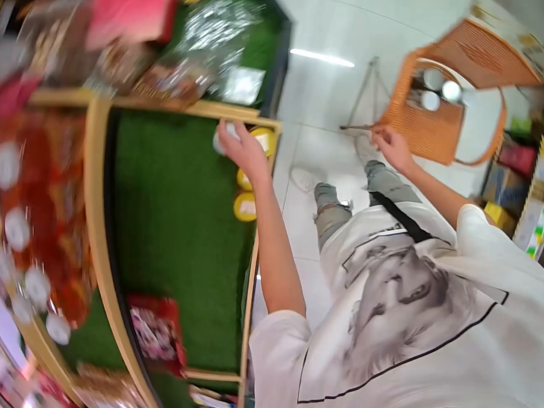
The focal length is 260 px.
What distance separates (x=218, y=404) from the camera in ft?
3.650

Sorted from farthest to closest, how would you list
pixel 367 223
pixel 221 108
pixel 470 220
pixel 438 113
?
1. pixel 438 113
2. pixel 221 108
3. pixel 367 223
4. pixel 470 220

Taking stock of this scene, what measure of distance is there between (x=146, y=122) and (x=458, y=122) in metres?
1.245

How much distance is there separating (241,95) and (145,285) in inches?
30.96

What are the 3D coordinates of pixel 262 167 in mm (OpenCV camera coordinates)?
(-17, -63, 451)

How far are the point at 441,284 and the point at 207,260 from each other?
0.792 m

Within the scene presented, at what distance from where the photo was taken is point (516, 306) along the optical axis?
5.56 inches

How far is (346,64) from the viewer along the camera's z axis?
2.465 meters

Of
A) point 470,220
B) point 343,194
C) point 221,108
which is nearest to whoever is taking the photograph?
point 470,220

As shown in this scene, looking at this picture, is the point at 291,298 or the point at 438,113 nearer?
the point at 291,298

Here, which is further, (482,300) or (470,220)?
(470,220)

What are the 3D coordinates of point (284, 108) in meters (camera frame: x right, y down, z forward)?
(0.053, -0.497, 1.270)

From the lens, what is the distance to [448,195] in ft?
1.317

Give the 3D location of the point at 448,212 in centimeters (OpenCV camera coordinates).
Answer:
(33.2, 2.1, 40.1)

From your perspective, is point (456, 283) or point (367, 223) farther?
point (367, 223)

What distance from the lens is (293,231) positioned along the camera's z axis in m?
1.488

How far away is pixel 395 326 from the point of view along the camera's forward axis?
0.795 feet

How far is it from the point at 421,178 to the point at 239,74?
1.979 ft

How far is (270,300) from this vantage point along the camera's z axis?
0.446m

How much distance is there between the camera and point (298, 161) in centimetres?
136.8

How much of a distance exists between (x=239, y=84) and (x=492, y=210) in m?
1.634

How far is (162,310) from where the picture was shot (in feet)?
2.973

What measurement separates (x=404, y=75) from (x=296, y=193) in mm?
880
